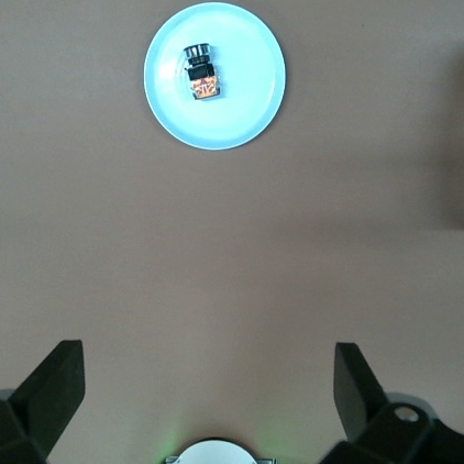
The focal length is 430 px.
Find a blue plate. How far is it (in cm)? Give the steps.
Pixel: (225, 120)
Endpoints: (163, 25), (265, 127)
Apparent size = sqrt((265 - 163)^2 + (127 - 25)^2) = 144 px
True size: about 18.5 cm
Depth = focal length * true size / apparent size = 430 * 18.5 / 144 = 55.2 cm
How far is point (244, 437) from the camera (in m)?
0.702
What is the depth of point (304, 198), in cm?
60.7
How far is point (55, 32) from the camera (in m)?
0.567
